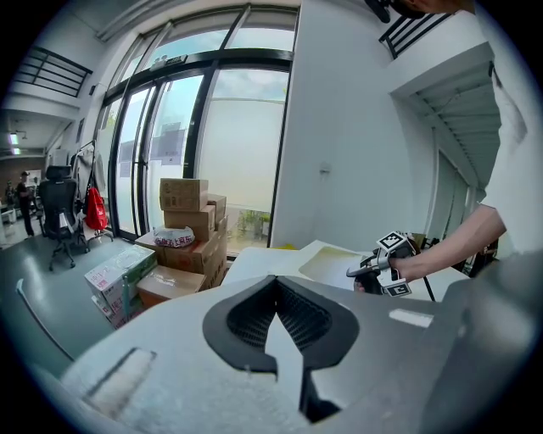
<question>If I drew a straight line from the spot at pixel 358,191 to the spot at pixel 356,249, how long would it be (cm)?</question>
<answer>Around 60.6cm.</answer>
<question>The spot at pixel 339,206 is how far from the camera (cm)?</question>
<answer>It's about 108.2cm away.</answer>
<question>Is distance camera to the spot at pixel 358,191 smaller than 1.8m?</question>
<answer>yes</answer>
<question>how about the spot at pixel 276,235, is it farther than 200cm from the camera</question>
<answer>no</answer>
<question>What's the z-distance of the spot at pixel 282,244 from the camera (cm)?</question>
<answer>Depth: 111.4cm.</answer>
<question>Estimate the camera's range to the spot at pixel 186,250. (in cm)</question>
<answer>About 55.3cm.</answer>
